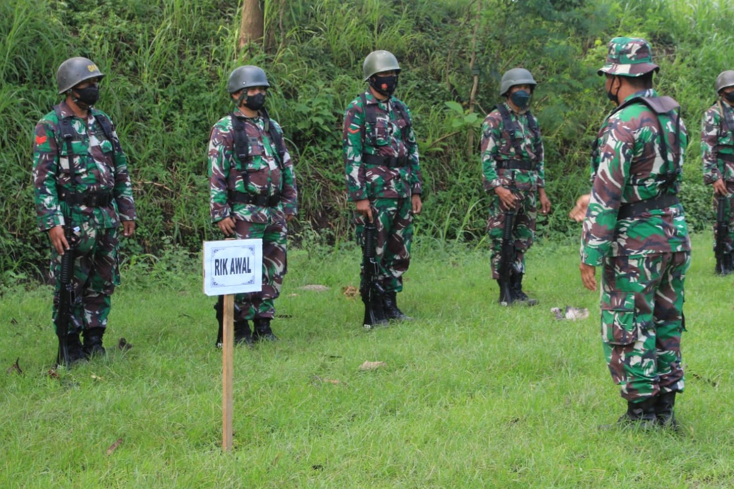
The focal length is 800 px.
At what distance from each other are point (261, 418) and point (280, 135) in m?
2.89

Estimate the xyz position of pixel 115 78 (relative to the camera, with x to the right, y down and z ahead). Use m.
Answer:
(-3.35, -2.22, 10.71)

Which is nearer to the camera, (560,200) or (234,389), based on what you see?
(234,389)

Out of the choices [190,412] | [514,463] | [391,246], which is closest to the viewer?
[514,463]

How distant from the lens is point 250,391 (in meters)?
5.19

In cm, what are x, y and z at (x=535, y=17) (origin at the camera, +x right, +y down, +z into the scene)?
(250, -336, 1192)

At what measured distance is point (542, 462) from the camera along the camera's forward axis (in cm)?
399

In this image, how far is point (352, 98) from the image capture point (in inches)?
480

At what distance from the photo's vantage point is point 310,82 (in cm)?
1210

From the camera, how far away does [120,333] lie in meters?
6.94

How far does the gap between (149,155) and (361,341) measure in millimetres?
5228

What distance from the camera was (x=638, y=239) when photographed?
417cm

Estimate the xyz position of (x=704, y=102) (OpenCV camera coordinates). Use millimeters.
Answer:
(6553, -2759, 15578)

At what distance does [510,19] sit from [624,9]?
6.05 meters

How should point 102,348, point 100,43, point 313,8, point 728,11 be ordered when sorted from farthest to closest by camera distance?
point 728,11 → point 313,8 → point 100,43 → point 102,348

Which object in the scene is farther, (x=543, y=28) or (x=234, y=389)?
(x=543, y=28)

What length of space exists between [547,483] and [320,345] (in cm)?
295

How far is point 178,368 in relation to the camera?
5.81 metres

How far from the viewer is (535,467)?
3.94m

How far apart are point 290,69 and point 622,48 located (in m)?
8.36

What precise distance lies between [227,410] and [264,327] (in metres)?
2.53

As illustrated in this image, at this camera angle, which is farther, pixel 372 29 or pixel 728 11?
pixel 728 11

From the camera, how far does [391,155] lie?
7.12 meters
